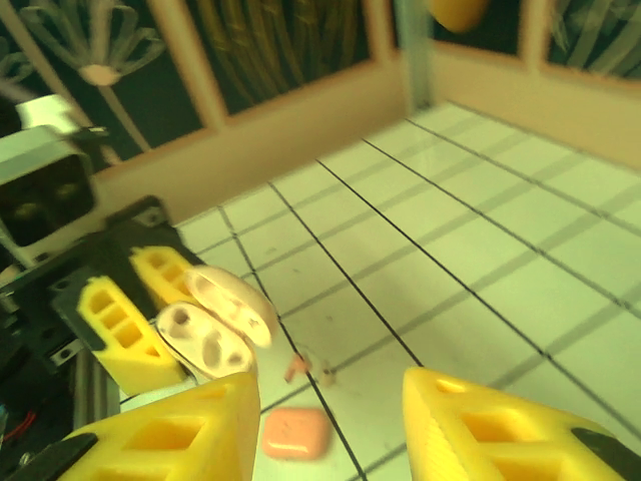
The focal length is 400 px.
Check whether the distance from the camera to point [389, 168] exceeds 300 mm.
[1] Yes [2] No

1

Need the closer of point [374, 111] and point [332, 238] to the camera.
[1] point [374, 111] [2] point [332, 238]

2

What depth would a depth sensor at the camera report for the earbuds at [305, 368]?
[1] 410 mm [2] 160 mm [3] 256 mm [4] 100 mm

1

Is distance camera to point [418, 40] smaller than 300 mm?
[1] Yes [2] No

2

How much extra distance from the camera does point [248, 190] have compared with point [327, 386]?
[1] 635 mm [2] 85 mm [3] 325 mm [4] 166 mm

3

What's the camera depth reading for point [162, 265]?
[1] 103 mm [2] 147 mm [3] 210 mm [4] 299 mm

3

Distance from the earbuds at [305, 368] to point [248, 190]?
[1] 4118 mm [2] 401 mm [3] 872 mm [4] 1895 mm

2

